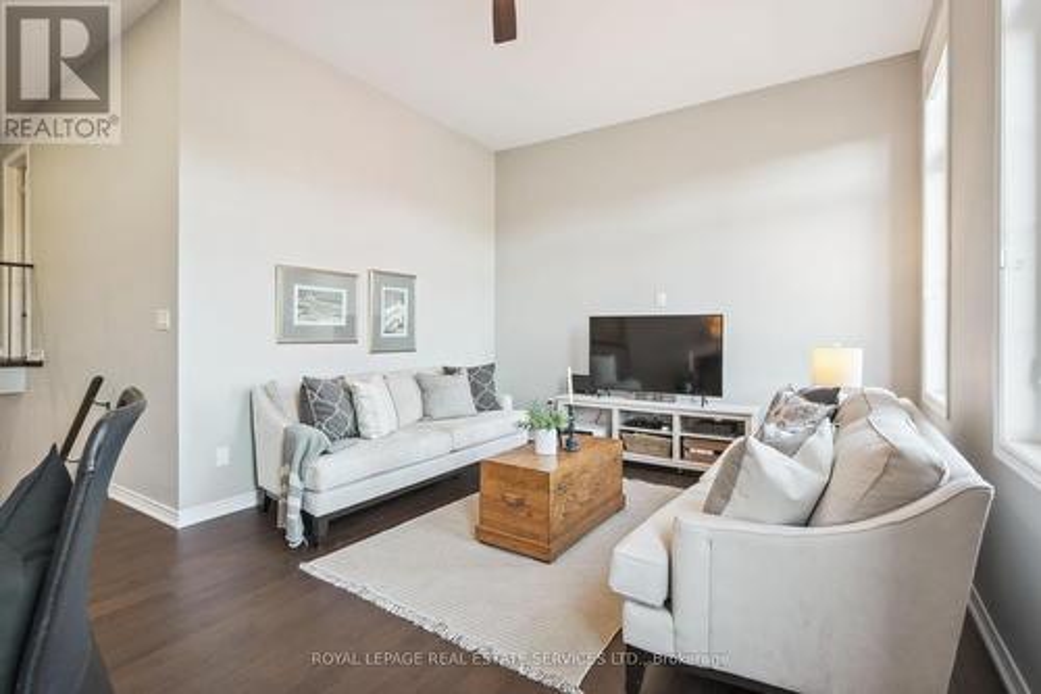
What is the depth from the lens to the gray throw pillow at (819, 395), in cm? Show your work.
Opposite edges: (798, 392), (840, 393)
True size parallel to the image plane ~ 24.9 cm
Apparent size = sqrt((840 - 798)**2 + (393 - 392)**2) = 42 px
Focal length ~ 500 px
Distance = focal length * true size / apparent size = 500 * 24.9 / 42 = 296.4 cm
